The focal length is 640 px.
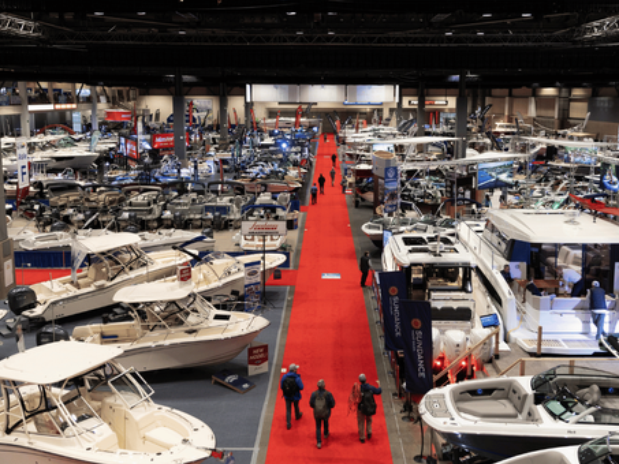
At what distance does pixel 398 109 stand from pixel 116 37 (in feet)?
127

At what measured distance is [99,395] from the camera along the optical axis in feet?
29.7

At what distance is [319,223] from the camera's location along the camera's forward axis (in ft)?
83.7

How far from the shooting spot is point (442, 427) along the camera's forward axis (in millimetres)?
7862

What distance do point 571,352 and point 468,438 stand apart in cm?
402

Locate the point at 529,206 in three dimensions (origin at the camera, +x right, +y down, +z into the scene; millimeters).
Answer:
(8190, -944, 23680)

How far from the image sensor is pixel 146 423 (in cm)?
849

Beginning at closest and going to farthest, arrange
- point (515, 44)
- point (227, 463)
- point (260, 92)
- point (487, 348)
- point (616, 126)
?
1. point (227, 463)
2. point (487, 348)
3. point (515, 44)
4. point (616, 126)
5. point (260, 92)

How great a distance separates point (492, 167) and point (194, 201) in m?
11.2

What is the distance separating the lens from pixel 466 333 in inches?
439

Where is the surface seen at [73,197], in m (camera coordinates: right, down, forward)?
(-9.21, -1.37, 25.33)

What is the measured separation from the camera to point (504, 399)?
900 centimetres

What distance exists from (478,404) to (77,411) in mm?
5432

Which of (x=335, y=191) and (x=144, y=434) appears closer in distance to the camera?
(x=144, y=434)

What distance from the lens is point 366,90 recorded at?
197 ft

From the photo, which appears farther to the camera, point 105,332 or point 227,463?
point 105,332

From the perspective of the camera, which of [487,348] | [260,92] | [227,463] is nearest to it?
[227,463]

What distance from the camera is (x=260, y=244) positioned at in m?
18.6

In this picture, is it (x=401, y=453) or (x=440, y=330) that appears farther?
(x=440, y=330)

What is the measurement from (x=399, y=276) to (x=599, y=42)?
1227cm

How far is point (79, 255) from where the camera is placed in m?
14.7

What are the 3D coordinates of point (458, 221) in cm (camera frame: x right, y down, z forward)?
(431, -30, 1845)

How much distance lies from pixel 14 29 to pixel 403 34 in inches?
413
